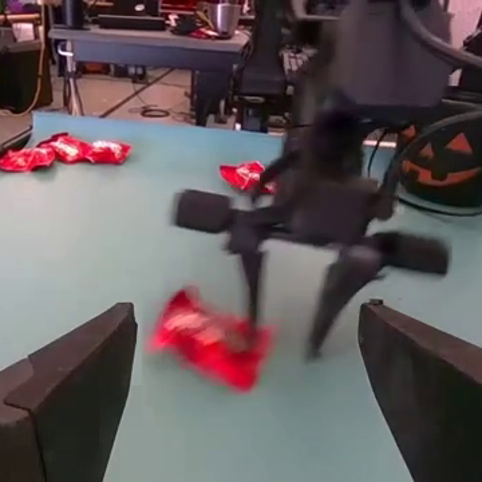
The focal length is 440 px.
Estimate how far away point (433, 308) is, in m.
0.37
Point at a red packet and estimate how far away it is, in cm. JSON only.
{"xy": [209, 340], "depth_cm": 30.4}
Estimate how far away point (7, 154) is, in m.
0.60
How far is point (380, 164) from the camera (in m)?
0.69
